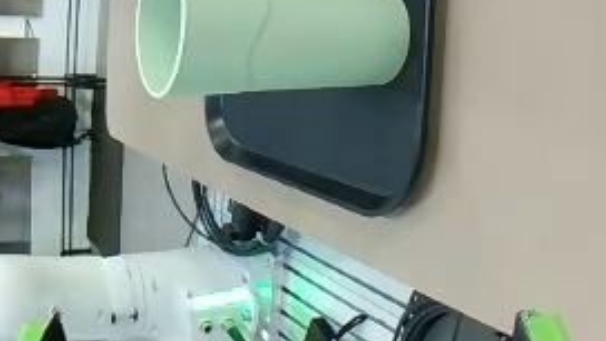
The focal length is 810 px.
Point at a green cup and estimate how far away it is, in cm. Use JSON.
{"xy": [226, 25], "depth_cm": 44.2}
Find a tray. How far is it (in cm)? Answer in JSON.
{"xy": [344, 145], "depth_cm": 58.3}
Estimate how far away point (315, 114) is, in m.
0.619
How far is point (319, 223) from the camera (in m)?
0.612
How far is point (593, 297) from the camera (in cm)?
37.3
